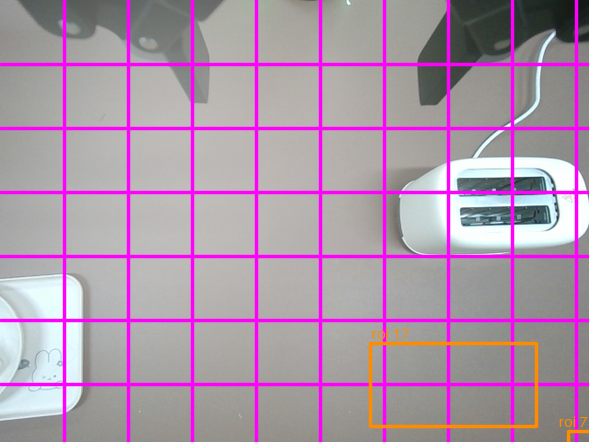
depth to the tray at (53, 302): 588 mm
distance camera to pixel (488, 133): 669 mm
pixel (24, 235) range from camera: 607 mm
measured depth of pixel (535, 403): 602 mm
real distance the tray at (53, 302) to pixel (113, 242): 135 mm
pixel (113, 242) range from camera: 611 mm
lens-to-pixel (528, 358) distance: 612 mm
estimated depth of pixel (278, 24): 682 mm
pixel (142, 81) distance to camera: 654 mm
